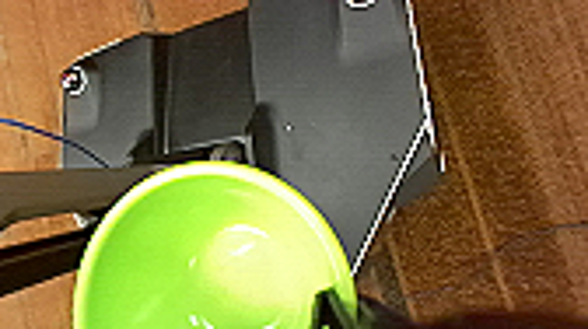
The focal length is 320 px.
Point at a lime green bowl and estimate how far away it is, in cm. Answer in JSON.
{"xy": [215, 253], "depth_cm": 17.9}
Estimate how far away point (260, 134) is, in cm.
46.4
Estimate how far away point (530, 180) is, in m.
0.609
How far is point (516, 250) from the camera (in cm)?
61.8
